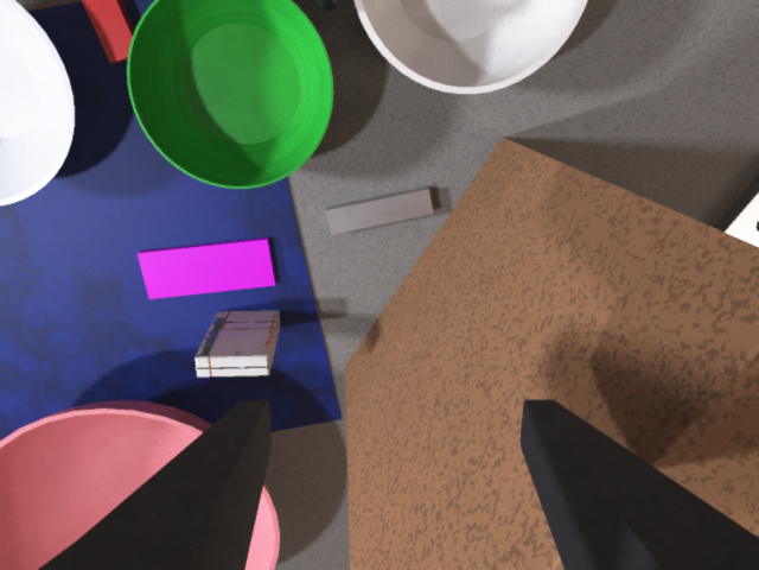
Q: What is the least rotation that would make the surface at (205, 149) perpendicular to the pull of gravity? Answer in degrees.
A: 51
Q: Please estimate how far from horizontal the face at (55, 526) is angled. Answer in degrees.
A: 46
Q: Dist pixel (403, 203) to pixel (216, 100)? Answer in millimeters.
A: 115
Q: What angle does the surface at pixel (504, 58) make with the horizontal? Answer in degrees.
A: 58
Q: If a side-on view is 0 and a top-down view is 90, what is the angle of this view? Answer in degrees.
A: 68
